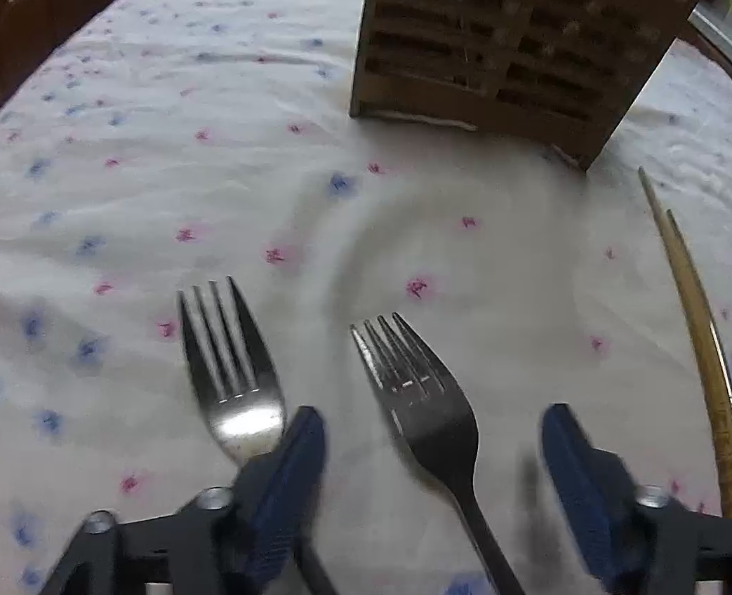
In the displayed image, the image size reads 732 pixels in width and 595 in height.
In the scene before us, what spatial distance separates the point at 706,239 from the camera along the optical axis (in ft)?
0.713

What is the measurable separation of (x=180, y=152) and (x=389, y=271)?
0.123 m

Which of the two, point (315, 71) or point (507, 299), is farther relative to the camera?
point (315, 71)

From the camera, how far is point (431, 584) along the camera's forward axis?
0.374ft

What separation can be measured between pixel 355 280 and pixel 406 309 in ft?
0.075

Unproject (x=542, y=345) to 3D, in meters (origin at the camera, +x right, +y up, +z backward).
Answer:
(0.070, -0.020, -0.163)

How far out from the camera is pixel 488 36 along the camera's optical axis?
0.573 feet

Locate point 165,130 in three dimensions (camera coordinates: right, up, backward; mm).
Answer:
(-111, 88, -203)

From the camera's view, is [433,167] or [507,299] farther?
[433,167]

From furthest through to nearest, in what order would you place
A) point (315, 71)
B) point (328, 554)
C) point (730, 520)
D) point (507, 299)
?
1. point (315, 71)
2. point (507, 299)
3. point (328, 554)
4. point (730, 520)

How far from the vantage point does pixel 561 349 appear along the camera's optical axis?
0.163 m

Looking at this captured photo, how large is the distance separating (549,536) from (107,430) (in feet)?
0.518

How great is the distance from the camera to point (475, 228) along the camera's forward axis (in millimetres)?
190

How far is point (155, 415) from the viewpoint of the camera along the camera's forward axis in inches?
5.21

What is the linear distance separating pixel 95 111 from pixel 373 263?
20.3 cm

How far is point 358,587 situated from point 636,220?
234 mm

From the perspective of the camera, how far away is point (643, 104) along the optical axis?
0.299 metres

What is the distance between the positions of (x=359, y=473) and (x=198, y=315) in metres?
0.079

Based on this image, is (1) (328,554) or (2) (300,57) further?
(2) (300,57)

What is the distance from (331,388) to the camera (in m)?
0.145

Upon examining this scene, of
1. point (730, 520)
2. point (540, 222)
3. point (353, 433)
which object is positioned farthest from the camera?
point (540, 222)

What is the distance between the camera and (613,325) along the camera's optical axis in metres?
0.172

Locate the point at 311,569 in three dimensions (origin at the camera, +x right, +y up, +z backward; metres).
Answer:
(-0.020, -0.083, -0.114)
